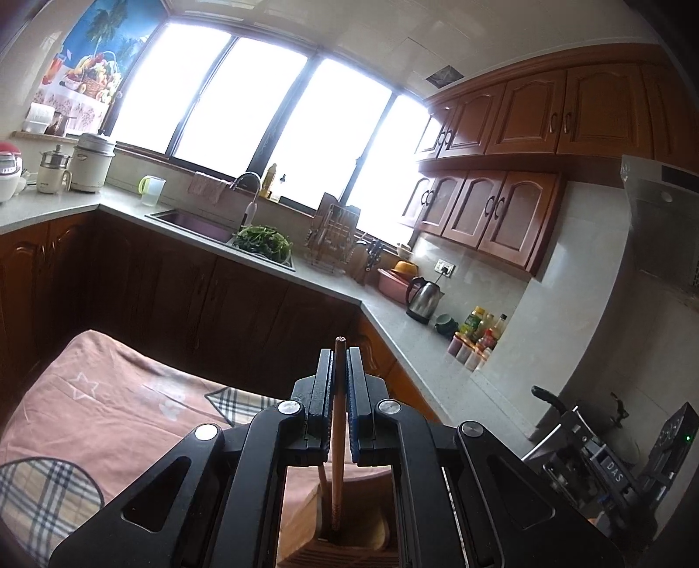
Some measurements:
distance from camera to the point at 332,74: 5.2 ft
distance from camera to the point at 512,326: 2.8 ft
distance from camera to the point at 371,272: 5.8 ft
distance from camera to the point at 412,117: 5.9 ft
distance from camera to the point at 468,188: 4.0 ft
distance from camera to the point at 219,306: 3.9 ft
